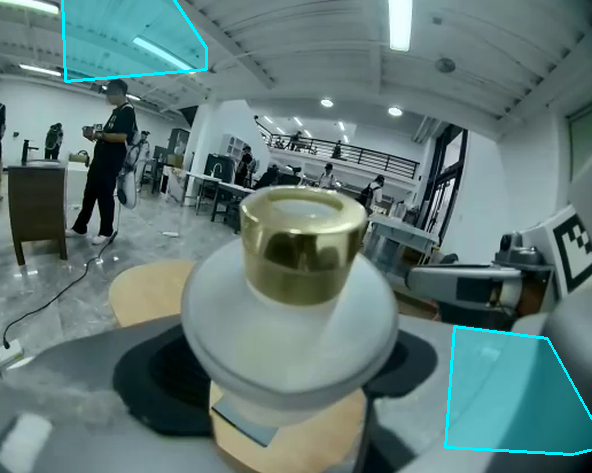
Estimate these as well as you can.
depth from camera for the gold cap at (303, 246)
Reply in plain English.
The camera is separated from the gold cap at (303, 246) by 0.06 m.

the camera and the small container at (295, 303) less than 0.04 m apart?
no

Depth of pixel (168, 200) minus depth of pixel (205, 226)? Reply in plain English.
With pixel (205, 226) set to zero depth, pixel (168, 200) sits at 0.61 m.

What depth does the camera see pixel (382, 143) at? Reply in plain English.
In camera coordinates, pixel (382, 143) has a depth of 5.88 m.

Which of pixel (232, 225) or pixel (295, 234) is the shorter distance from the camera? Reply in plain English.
Of pixel (232, 225) and pixel (295, 234), nearest the camera position is pixel (295, 234).

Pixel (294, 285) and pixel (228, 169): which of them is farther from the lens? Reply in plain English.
Of pixel (294, 285) and pixel (228, 169), the more distant from the viewpoint is pixel (228, 169).

